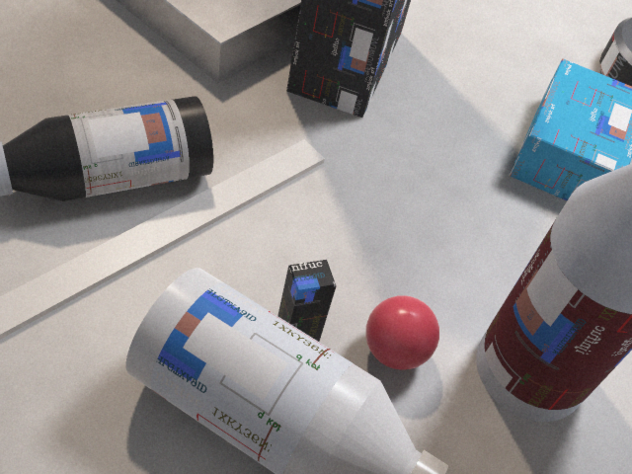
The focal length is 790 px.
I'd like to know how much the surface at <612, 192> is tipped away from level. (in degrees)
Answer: 63°
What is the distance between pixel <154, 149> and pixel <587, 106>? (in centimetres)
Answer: 29.1 cm
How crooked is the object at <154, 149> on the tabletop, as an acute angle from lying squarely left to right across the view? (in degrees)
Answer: 21°
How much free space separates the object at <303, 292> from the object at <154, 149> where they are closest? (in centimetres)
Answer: 10.4 cm
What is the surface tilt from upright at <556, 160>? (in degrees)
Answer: 0°
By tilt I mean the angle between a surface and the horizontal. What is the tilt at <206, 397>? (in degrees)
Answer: 62°
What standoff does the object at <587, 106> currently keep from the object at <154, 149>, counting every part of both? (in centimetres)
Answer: 20.3 cm
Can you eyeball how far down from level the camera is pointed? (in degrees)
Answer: 51°
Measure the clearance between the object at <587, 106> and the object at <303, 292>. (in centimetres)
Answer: 18.7 cm
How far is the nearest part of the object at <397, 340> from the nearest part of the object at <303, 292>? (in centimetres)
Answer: 2.3 cm
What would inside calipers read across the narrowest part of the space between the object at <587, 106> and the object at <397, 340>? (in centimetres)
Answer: 14.9 cm
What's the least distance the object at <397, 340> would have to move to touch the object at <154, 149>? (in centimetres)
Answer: 13.2 cm
